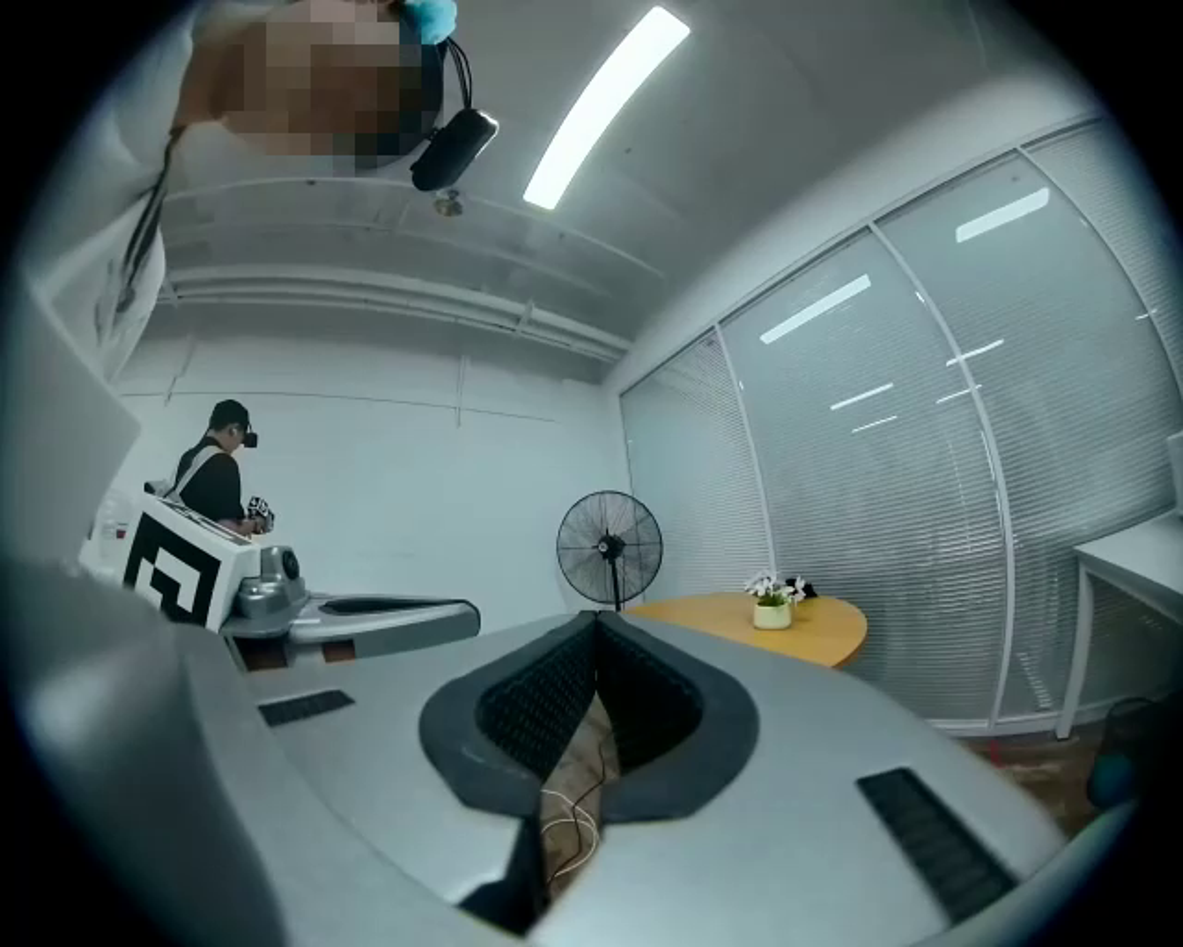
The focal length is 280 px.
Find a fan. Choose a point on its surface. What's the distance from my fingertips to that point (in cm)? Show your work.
Where the fingertips would meet: pixel (577, 604), depth ≈ 10.7 cm
Fan: pixel (610, 537), depth ≈ 194.0 cm
Forward = object depth - fingertip depth = 194.0 - 10.7 = 183.3 cm
Right of the fingertips ≈ 12.2 cm
Down from the fingertips ≈ 40.3 cm
Straight-line distance = sqrt(forward^2 + right^2 + down^2) = sqrt(183.3^2 + 12.2^2 + 40.3^2) = 188.1 cm
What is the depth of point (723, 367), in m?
1.649
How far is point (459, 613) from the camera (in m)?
0.142
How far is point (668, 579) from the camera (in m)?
1.925
